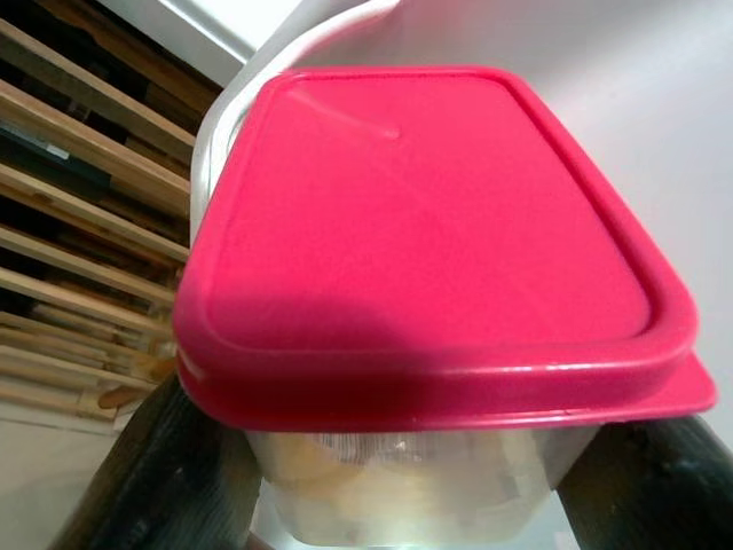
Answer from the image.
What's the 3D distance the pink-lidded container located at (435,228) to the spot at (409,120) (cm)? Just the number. 2.8
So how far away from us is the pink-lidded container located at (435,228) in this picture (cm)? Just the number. 6.5
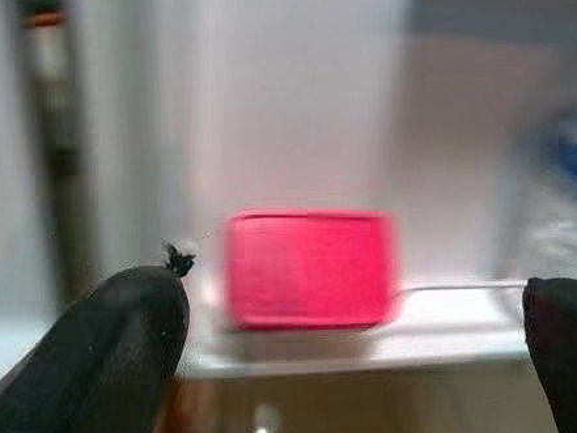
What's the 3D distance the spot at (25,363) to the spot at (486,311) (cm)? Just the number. 28.3
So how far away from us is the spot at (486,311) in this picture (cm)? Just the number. 30.5
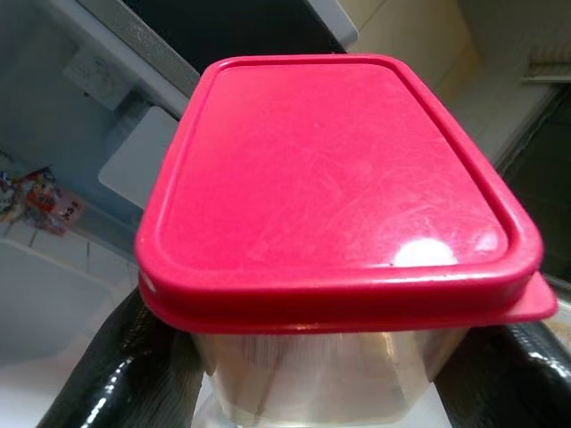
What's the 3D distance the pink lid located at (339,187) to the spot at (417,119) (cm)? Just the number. 2.6
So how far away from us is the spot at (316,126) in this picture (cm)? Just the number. 7.2
